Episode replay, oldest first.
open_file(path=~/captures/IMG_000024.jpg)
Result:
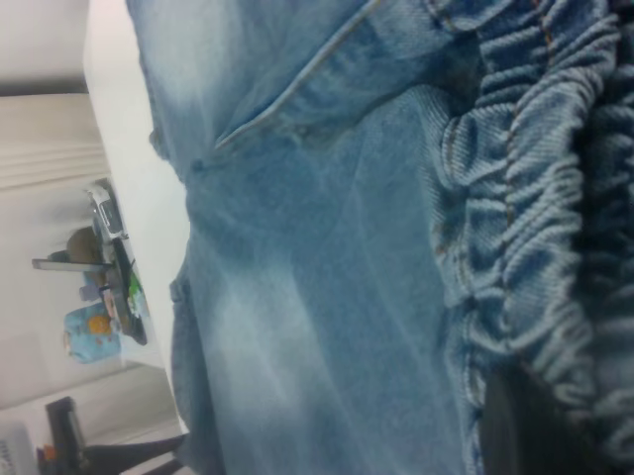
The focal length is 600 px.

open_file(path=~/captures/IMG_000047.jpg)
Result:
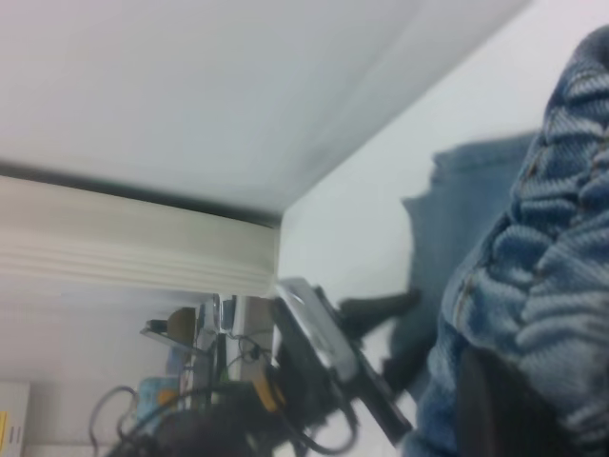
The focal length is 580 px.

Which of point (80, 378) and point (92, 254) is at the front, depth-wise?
Point (92, 254)
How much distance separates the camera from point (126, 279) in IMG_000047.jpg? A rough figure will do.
Approx. 1.0 metres
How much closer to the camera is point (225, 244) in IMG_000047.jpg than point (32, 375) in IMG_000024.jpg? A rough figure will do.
1.2 metres
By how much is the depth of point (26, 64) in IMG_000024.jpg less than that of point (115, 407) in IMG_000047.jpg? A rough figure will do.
1.5 metres
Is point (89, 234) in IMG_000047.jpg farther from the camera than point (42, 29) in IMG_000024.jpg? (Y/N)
Y
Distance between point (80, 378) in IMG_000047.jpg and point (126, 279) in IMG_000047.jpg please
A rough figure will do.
Approx. 1.5 metres
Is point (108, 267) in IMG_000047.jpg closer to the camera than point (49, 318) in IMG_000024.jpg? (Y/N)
Y
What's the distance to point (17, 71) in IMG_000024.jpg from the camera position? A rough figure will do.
Approx. 0.9 metres
